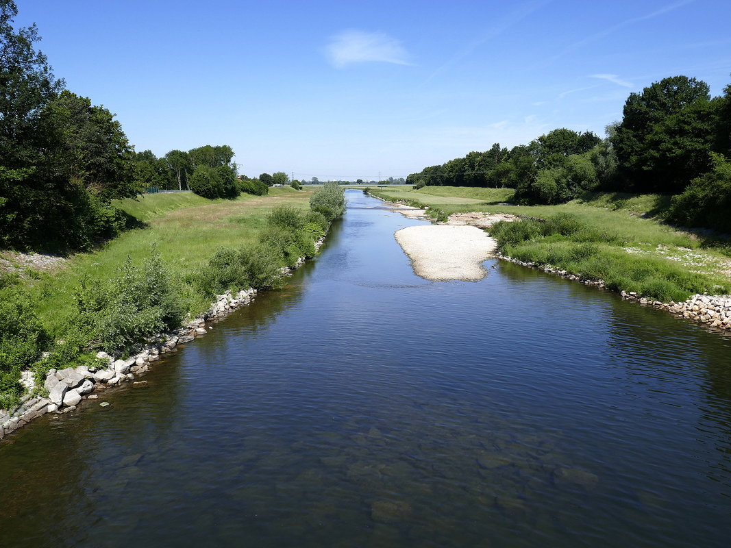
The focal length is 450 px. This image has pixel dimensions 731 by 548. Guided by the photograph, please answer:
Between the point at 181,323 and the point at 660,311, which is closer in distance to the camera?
the point at 181,323

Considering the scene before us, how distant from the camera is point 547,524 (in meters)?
10.6

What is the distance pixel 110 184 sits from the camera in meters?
48.7

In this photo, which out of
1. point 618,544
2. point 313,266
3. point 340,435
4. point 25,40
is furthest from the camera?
point 313,266

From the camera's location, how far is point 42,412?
15.9 metres

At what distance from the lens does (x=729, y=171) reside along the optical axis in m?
42.5

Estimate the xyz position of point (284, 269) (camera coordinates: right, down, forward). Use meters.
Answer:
(-7.61, -0.42, 42.07)

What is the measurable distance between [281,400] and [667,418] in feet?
46.1

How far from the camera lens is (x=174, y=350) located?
2271cm

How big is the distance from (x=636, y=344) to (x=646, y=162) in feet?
207

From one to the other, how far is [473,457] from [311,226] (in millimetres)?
53646

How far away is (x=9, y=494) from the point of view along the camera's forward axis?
1167 cm

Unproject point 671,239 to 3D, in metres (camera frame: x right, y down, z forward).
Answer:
(31.01, -3.51, 44.60)

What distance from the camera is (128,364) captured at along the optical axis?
19.6 metres

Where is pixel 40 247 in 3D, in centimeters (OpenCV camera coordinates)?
(-2188, -178, 3031)

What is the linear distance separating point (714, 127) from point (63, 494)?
74989mm

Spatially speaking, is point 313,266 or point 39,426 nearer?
point 39,426

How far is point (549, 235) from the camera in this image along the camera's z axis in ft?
180

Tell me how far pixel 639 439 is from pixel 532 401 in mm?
3583

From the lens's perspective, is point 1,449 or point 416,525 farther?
point 1,449

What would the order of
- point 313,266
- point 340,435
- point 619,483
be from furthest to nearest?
point 313,266
point 340,435
point 619,483

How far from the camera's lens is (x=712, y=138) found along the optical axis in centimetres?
5786

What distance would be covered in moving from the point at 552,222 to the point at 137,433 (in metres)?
52.4
